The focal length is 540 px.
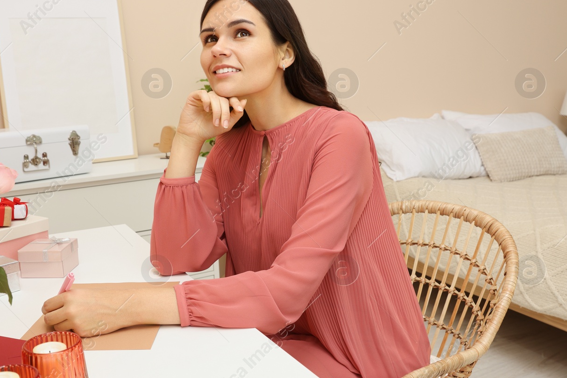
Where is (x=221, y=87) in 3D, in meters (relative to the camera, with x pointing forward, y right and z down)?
(1.22, -0.14, -0.23)

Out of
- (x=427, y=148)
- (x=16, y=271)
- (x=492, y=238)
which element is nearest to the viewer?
(x=16, y=271)

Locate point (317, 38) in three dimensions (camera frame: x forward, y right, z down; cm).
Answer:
(325, 20, -91)

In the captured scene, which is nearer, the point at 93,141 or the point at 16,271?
the point at 16,271

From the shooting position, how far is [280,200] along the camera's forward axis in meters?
1.20

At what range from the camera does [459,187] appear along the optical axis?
2.79 m

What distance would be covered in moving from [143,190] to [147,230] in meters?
0.18

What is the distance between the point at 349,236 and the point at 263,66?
426mm

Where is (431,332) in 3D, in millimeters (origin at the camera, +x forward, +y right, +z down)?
(2535, 678, 658)

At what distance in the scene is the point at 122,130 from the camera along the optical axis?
2.68 m

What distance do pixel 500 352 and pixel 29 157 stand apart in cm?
212

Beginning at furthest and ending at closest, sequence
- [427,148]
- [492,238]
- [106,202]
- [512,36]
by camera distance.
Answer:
1. [512,36]
2. [427,148]
3. [106,202]
4. [492,238]

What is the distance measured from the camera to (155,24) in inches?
108

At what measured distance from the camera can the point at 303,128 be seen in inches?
48.4

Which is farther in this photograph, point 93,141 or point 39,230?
point 93,141

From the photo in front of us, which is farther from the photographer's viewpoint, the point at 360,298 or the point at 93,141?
the point at 93,141

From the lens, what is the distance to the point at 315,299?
46.2 inches

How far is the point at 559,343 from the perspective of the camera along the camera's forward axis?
2.43 metres

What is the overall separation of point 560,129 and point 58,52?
3.72 m

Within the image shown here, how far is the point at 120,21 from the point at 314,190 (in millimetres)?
1947

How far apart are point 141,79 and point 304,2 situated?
1.10 m

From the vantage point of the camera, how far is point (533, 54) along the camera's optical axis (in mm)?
4105

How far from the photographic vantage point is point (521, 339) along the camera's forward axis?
2.46m
